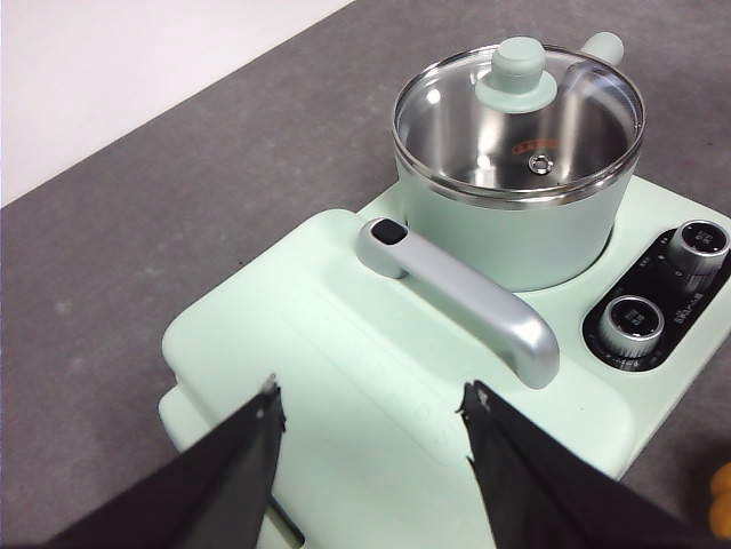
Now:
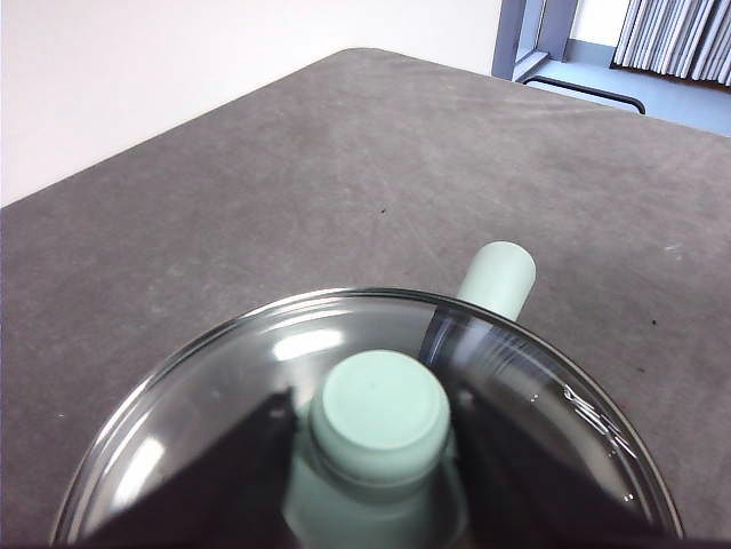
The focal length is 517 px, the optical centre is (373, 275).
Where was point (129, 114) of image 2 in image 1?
out of view
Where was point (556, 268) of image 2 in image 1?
[666, 81]
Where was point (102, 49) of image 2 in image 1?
out of view
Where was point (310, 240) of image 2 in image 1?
hidden
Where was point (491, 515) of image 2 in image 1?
on the gripper
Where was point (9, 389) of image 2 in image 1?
[299, 147]
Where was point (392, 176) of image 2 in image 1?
[540, 18]
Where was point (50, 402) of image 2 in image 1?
[322, 153]
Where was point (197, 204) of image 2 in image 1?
[392, 44]
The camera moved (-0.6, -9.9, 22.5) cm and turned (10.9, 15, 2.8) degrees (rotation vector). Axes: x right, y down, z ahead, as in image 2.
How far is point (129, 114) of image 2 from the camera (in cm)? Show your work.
In image 1: out of view, so can't triangulate
Depth by eye ≈ 55.1 cm
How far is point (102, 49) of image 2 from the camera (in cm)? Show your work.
In image 1: out of view, so can't triangulate
Depth by eye ≈ 50.1 cm
